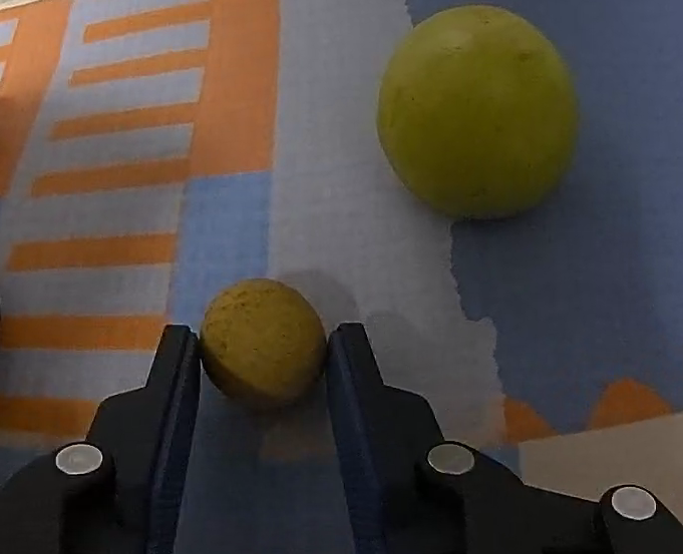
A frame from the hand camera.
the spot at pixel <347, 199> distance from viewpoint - 15.6cm.
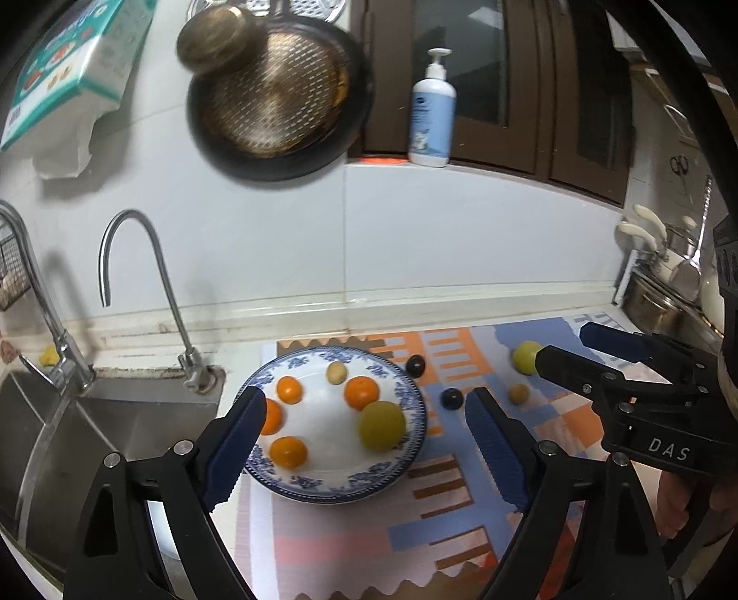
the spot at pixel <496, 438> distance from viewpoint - 7.8cm.
